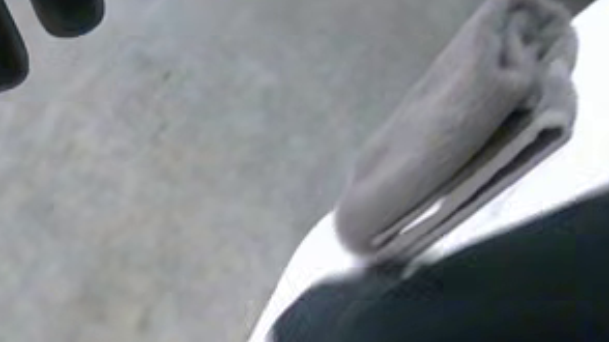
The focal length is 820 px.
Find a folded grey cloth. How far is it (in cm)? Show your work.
Pixel: (467, 125)
Edge pixels: (366, 260), (568, 18)
Span in the image = √((568 - 366)² + (260 - 18)²) = 315 px
Actual span ≈ 23.9 cm
Depth = focal length × actual span / span in the image = 820 × 23.9 / 315 = 62.2 cm
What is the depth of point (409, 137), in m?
0.635
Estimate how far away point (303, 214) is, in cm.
101.3
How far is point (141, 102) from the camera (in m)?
0.930
